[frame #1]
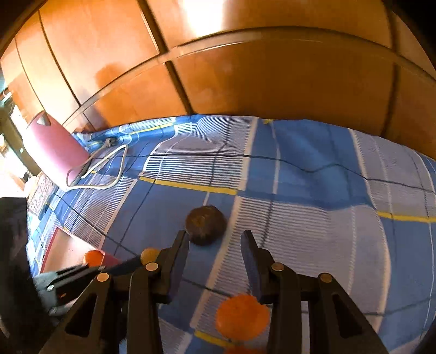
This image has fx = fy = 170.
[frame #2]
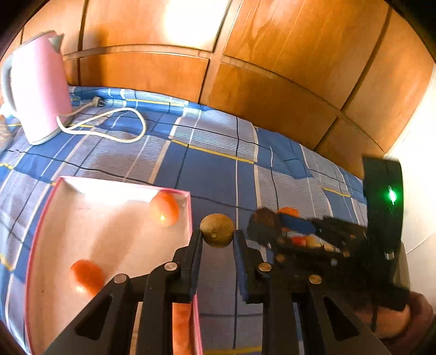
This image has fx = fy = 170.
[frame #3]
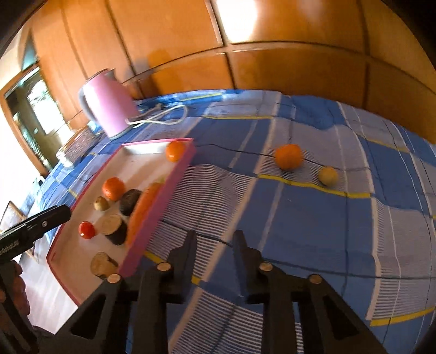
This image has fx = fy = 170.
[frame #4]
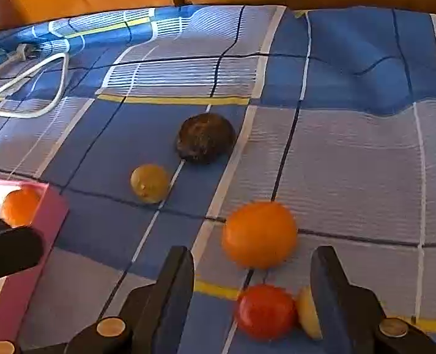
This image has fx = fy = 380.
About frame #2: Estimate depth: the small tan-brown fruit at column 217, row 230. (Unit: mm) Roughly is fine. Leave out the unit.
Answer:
119
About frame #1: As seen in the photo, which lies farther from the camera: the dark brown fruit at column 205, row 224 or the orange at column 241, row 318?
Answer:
dark brown fruit
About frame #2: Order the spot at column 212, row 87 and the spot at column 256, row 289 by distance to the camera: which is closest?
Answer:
spot at column 256, row 289
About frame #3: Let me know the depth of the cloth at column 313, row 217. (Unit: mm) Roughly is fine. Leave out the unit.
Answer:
163
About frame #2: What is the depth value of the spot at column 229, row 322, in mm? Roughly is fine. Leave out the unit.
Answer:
145
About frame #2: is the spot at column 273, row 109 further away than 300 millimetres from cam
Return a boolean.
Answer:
true
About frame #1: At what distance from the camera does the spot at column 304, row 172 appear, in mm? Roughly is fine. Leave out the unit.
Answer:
176
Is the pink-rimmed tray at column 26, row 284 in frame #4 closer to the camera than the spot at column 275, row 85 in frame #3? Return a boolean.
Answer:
true
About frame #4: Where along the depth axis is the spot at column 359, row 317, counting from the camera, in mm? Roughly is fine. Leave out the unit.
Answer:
80
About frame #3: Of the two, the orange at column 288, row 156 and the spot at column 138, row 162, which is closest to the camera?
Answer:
orange at column 288, row 156
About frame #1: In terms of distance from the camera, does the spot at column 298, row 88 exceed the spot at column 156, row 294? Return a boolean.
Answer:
true
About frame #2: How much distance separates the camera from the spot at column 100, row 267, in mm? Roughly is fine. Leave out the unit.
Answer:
138
